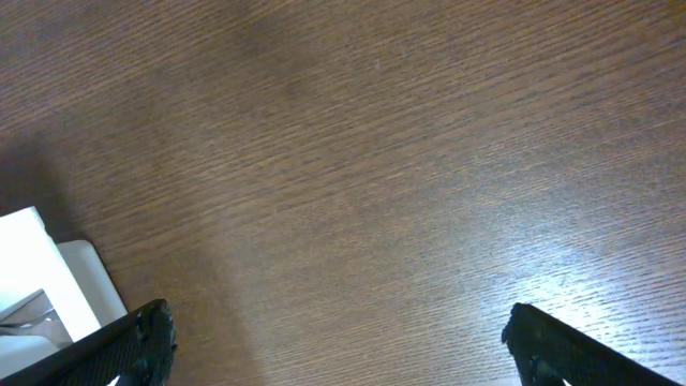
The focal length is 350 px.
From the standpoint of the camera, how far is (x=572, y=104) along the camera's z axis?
187 mm

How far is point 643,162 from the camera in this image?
0.623 ft

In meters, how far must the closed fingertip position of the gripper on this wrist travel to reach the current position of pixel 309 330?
0.147

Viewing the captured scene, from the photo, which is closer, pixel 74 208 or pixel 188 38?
pixel 188 38

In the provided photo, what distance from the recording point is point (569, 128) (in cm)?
18.9

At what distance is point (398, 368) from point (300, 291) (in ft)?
0.273

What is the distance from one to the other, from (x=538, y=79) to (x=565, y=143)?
38 mm

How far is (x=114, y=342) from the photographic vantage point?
0.071 m

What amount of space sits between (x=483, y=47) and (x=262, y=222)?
16.1cm

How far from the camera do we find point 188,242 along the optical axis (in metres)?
0.224

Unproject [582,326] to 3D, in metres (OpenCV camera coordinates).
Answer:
(0.149, 0.083, 0.212)

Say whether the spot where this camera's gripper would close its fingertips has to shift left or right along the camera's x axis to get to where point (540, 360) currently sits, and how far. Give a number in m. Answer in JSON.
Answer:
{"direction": "right", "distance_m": 0.047}

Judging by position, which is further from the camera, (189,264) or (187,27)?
(189,264)

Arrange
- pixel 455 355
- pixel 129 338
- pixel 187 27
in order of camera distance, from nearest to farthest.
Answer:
pixel 129 338, pixel 187 27, pixel 455 355

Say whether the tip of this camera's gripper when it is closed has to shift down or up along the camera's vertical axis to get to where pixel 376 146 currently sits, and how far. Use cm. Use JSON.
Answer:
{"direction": "up", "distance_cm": 6.1}

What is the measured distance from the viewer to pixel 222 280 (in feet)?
0.745

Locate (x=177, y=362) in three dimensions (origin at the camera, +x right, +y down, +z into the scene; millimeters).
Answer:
(-115, 121, 243)

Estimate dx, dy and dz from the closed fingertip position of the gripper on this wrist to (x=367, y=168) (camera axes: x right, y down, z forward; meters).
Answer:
(0.016, -0.048, 0.109)

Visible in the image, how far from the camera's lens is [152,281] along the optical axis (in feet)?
0.760

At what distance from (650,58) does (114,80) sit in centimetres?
29.7

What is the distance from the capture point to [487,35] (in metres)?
0.184

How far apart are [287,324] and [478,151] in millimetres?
161

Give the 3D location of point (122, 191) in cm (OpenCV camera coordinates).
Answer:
(-13.8, 0.0, 22.0)

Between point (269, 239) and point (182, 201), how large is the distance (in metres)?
0.060

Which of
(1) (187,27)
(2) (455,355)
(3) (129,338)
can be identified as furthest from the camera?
(2) (455,355)

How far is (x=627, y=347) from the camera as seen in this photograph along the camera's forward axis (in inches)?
8.36

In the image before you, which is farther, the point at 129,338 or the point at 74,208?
the point at 74,208
